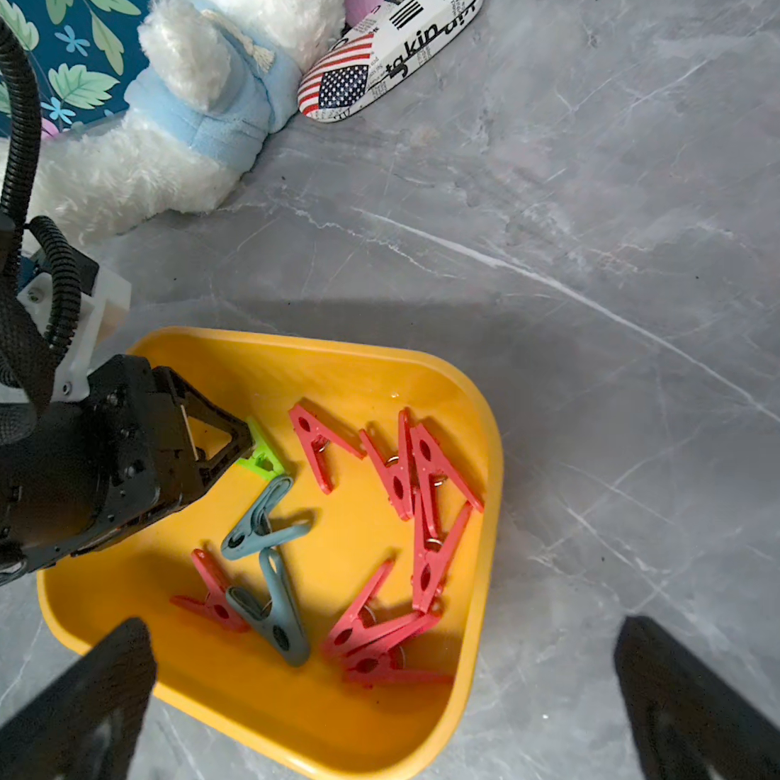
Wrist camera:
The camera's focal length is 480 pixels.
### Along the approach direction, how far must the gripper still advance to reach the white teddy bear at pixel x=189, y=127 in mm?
approximately 299 millimeters

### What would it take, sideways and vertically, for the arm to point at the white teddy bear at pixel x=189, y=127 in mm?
left: 129 millimeters; up: 82 millimeters

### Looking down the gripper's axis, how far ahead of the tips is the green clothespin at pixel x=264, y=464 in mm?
approximately 182 millimeters

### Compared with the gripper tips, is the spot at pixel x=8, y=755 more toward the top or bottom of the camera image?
bottom

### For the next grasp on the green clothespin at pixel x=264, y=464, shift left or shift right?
left

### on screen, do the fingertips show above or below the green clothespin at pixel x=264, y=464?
below

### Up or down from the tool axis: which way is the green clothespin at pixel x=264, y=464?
down

